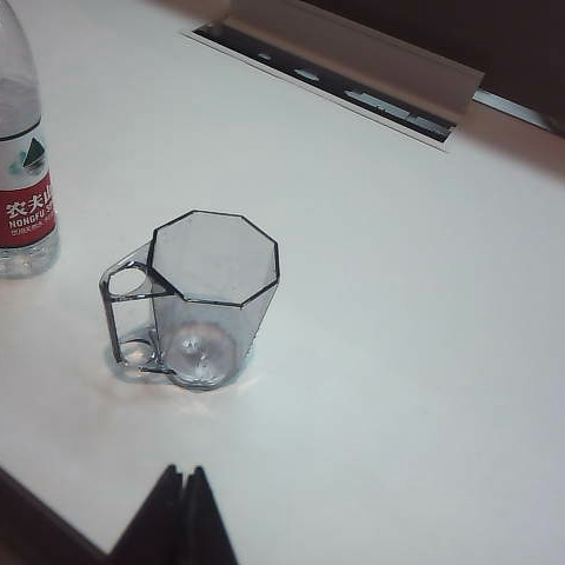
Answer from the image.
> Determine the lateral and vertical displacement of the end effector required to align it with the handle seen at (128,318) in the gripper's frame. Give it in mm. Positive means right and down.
(-78, 154)
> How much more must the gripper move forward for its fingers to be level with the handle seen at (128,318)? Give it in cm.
26.6
